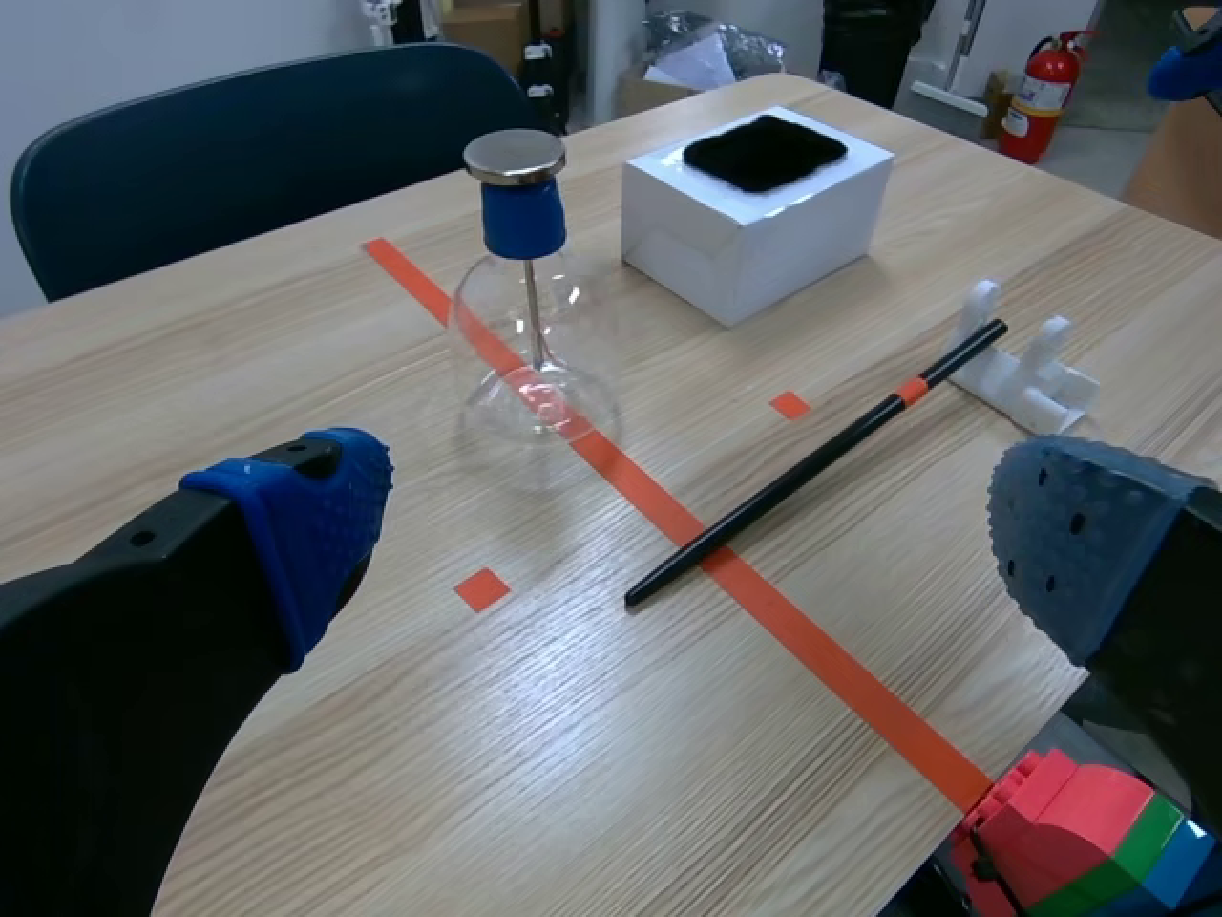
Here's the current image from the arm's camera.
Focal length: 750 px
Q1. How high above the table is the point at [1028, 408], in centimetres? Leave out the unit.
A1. 1.6

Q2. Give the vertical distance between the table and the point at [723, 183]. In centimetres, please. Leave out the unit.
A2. 7.8

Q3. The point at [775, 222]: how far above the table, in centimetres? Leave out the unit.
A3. 7.0

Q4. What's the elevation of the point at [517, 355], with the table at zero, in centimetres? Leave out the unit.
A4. 6.3

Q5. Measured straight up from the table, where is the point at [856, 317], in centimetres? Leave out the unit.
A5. 0.0

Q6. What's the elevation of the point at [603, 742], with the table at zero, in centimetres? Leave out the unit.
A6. 0.0

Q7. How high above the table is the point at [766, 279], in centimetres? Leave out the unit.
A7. 2.9

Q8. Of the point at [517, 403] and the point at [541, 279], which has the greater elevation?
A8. point at [541, 279]

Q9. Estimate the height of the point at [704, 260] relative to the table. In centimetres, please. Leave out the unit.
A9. 3.9

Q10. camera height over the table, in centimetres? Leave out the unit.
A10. 30.2

